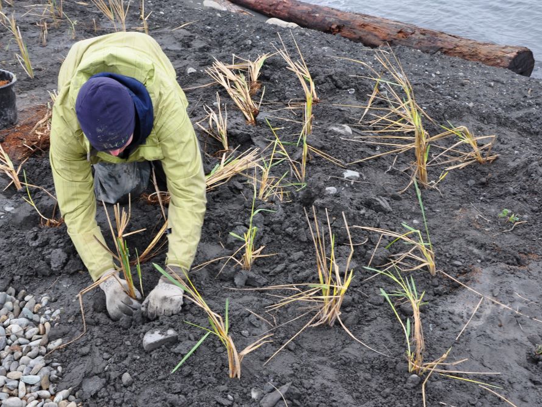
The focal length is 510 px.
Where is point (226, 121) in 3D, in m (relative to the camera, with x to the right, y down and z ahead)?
(-0.32, -0.59, 3.67)

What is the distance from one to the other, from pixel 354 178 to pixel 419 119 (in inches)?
23.2

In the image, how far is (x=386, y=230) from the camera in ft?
9.19

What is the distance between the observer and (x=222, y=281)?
102 inches

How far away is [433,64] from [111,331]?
3730 mm

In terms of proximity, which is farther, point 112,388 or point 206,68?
point 206,68

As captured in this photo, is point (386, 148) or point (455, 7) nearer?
point (386, 148)

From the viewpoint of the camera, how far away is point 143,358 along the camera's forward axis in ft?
7.15

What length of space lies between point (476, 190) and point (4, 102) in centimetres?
315

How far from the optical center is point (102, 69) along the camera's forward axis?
2147 millimetres

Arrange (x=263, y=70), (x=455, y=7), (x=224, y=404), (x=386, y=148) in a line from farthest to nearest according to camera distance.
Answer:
(x=455, y=7), (x=263, y=70), (x=386, y=148), (x=224, y=404)

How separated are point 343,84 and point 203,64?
1331mm

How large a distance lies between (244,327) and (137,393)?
1.74ft

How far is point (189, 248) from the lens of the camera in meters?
2.32

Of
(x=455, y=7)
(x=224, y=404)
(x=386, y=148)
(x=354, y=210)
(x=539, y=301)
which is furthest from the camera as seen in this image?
(x=455, y=7)

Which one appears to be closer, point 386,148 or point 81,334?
point 81,334

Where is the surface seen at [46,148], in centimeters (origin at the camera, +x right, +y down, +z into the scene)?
(-148, -37, 335)

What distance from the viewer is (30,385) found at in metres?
2.13

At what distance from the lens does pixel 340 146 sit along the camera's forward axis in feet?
11.3

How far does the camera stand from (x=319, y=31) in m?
5.62

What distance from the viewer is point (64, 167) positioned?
7.38ft

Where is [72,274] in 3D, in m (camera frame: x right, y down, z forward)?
(-1.01, 0.36, 2.60)

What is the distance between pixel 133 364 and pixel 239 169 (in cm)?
139
